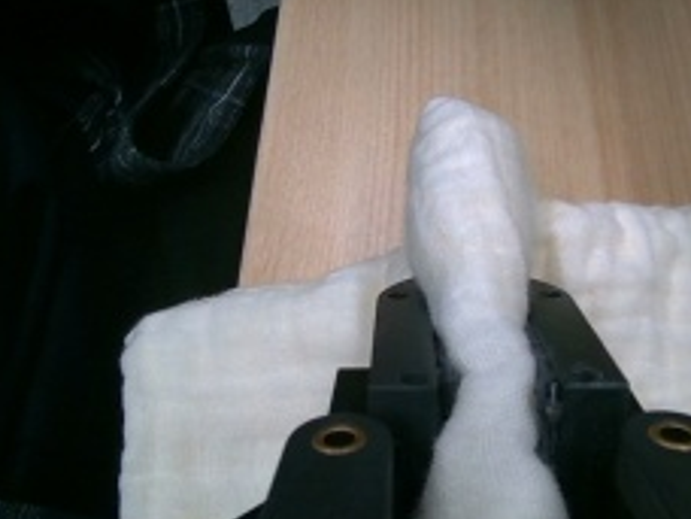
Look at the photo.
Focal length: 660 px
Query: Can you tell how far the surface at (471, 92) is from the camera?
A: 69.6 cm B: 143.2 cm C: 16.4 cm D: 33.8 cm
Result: C
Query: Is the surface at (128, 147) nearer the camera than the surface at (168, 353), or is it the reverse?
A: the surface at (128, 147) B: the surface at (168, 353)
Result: B
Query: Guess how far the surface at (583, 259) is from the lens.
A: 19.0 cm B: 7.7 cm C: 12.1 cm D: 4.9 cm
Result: C
